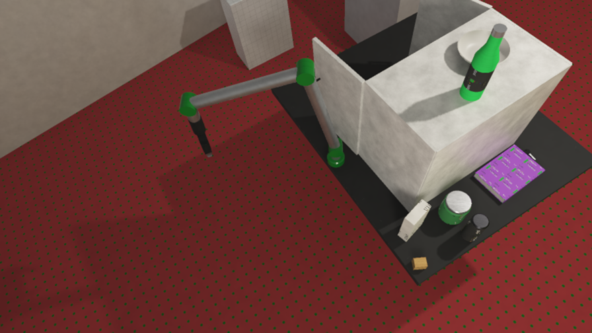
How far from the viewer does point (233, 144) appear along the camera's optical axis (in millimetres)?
2626

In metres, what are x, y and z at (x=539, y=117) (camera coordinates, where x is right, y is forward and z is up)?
(0.961, 1.507, 0.192)

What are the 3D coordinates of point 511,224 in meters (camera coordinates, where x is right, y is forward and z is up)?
(1.225, 2.169, -0.328)

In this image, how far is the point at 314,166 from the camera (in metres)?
2.477

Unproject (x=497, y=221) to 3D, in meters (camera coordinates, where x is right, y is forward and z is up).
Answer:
(0.702, 1.327, -0.189)

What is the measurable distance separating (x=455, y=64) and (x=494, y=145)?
349mm

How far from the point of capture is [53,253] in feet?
7.776

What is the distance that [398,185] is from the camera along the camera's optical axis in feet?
4.380

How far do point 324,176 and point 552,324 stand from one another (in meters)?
1.419

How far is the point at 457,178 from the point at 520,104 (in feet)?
1.178

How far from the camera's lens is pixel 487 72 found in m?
0.965

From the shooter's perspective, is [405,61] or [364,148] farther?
[364,148]

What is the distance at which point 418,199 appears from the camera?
1.284 meters

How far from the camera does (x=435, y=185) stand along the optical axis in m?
1.273

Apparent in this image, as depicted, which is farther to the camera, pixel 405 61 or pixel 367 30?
pixel 367 30

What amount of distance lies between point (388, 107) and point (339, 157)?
39.8 centimetres

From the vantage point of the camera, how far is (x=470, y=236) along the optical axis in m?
1.260

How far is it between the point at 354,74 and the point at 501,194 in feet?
2.260

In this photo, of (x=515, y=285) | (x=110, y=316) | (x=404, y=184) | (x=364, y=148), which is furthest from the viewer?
(x=110, y=316)

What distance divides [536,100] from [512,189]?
1.106 ft

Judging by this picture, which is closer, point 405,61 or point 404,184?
point 405,61

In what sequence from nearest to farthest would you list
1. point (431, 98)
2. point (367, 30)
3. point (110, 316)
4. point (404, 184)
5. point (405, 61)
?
point (431, 98) < point (405, 61) < point (404, 184) < point (110, 316) < point (367, 30)

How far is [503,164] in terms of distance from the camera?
1.397 meters
